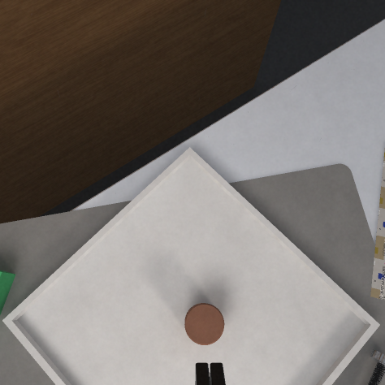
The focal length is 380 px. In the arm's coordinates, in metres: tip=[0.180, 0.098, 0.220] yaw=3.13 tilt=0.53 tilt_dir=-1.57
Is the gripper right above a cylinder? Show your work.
Cylinder: pixel (204, 323)
Spot straight below the gripper: (193, 325)
Offset right in the picture ~ 0.012 m
Offset up in the picture ~ 0.002 m
Picture right, in the arm's axes = (cos(yaw), sin(yaw)) = (cos(3.13), sin(3.13)) = (-1.000, 0.012)
Picture up, in the arm's axes = (-sin(yaw), cos(yaw)) = (-0.012, -1.000)
Move = offset right * picture right + offset up * picture up = 0.012 * (-1.000, 0.012) + 0.002 * (-0.012, -1.000) = (-0.012, -0.002) m
Goal = tip + move = (0.180, 0.098) + (-0.012, -0.002) = (0.168, 0.096) m
Distance to move = sqrt((-0.012)**2 + (-0.002)**2) = 0.012 m
Lined up (within 0.02 m)? 0.012 < 0.02, so yes
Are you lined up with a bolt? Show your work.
Bolt: pixel (380, 368)
Spot straight below the gripper: (193, 325)
Offset right in the picture ~ 0.211 m
Offset up in the picture ~ -0.049 m
Picture right, in the arm's axes = (cos(yaw), sin(yaw)) = (cos(3.13), sin(3.13)) = (-1.000, 0.012)
Picture up, in the arm's axes = (-sin(yaw), cos(yaw)) = (-0.012, -1.000)
Move = offset right * picture right + offset up * picture up = 0.211 * (-1.000, 0.012) + (-0.049) * (-0.012, -1.000) = (-0.210, 0.052) m
Goal = tip + move = (0.180, 0.098) + (-0.210, 0.052) = (-0.030, 0.150) m
Distance to move = sqrt((-0.210)**2 + 0.052**2) = 0.216 m
Lined up (within 0.02 m)? 0.216 >= 0.02, so no
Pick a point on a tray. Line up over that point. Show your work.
Tray: pixel (180, 267)
Spot straight below the gripper: (193, 325)
Offset right in the picture ~ -0.016 m
Offset up in the picture ~ 0.066 m
Picture right, in the arm's axes = (cos(yaw), sin(yaw)) = (cos(3.13), sin(3.13)) = (-1.000, 0.012)
Picture up, in the arm's axes = (-sin(yaw), cos(yaw)) = (-0.012, -1.000)
Move = offset right * picture right + offset up * picture up = -0.016 * (-1.000, 0.012) + 0.066 * (-0.012, -1.000) = (0.015, -0.066) m
Goal = tip + move = (0.180, 0.098) + (0.015, -0.066) = (0.195, 0.032) m
Distance to move = sqrt(0.015**2 + (-0.066)**2) = 0.068 m
Lined up before moving (within 0.02 m)? 0.068 >= 0.02, so no
